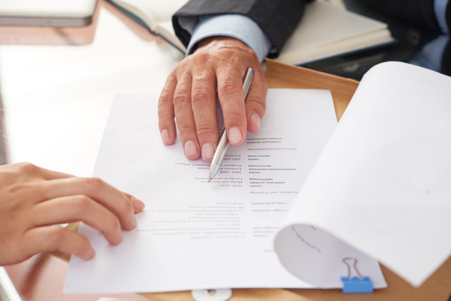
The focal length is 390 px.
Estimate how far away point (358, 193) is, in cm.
27.8
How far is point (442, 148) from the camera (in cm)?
30.6
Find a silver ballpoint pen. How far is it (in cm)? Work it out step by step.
Location: (224, 135)
Endpoints: (208, 180), (251, 68)
Span in pixels = √((251 - 208)² + (180 - 68)²) = 120 px
True span ≈ 12.1 cm
Depth = focal length × true span / span in pixels = 390 × 12.1 / 120 = 39.3 cm
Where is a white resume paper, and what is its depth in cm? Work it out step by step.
Location: (201, 208)
Endpoints: (66, 280), (336, 122)
Span in pixels = √((336 - 66)² + (280 - 122)²) = 313 px
True span ≈ 28.7 cm
Depth = focal length × true span / span in pixels = 390 × 28.7 / 313 = 35.8 cm
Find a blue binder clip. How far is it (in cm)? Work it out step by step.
Location: (356, 281)
Endpoints: (342, 259), (363, 292)
Span in pixels = √((363 - 342)² + (292 - 259)²) = 39 px
True span ≈ 2.9 cm
Depth = focal length × true span / span in pixels = 390 × 2.9 / 39 = 29.0 cm
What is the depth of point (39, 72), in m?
0.557
